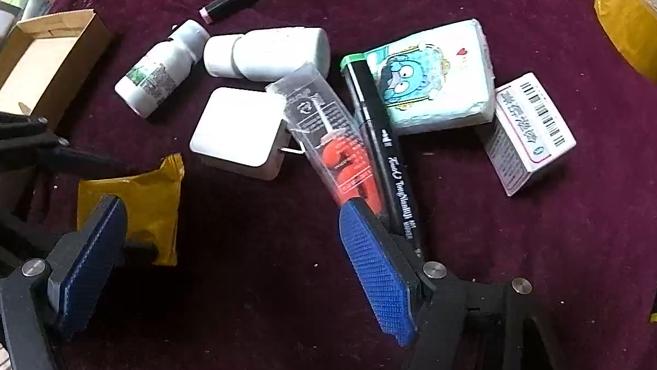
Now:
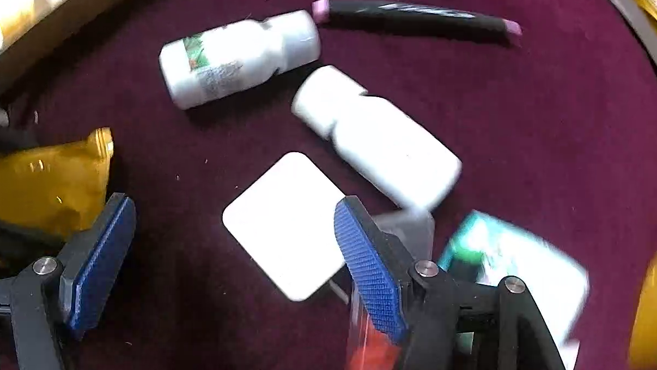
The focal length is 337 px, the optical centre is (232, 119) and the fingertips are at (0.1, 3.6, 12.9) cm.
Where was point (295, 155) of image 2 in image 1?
[219, 89]
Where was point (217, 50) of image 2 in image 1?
[145, 67]
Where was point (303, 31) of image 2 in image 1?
[193, 27]
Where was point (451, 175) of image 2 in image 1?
[318, 37]
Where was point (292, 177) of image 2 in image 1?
[225, 102]
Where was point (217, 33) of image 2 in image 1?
[142, 60]
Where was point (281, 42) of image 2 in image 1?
[182, 40]
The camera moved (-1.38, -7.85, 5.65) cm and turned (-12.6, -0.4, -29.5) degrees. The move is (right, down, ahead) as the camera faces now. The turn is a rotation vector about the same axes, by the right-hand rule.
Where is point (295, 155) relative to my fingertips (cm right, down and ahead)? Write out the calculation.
In image 1: (219, 89)
Lens distortion: small
Without the rotation = (219, 89) rotated by (12.6, 0.4, 29.5) degrees = (257, 13)
Parallax in y = 13 - 155 = -142 px
Pixels from centre = 13 - 119 = -106 px
Depth = (focal length · move down - pixels from centre · move ahead) / parallax = (337 · (-7.85) - (-106) · 5.65) / (-142) = (-2645.45 - (-598.9)) / (-142) = -2046.55 / (-142) = 14.4 cm
Right of the camera = (x - centre x) · depth / focal length = (295 - 232) · 14.4 / 337 = 2.7 cm
Down from the camera = (y - centre y) · depth / focal length = (155 - 119) · 14.4 / 337 = 1.5 cm
From the fingertips = (right, down, depth) - fingertips = (2.7, 1.5, 14.4) - (0.1, 3.6, 12.9) = (2.6, -2.1, 1.5) cm
Is that point where the fingertips would close? no
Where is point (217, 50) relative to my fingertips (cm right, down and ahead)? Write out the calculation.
In image 1: (145, 67)
Lens distortion: small
Without the rotation = (145, 67) rotated by (12.6, 0.4, 29.5) degrees = (200, -49)
Parallax in y = -49 - 50 = -99 px
Pixels from centre = -49 - 119 = -168 px
Depth = (focal length · move down - pixels from centre · move ahead) / parallax = (337 · (-7.85) - (-168) · 5.65) / (-99) = (-2645.45 - (-949.2)) / (-99) = -1696.25 / (-99) = 17.1 cm
Right of the camera = (x - centre x) · depth / focal length = (217 - 232) · 17.1 / 337 = -0.8 cm
Down from the camera = (y - centre y) · depth / focal length = (50 - 119) · 17.1 / 337 = -3.5 cm
From the fingertips = (right, down, depth) - fingertips = (-0.8, -3.5, 17.1) - (0.1, 3.6, 12.9) = (-0.9, -7.1, 4.2) cm
Is that point where the fingertips would close? no
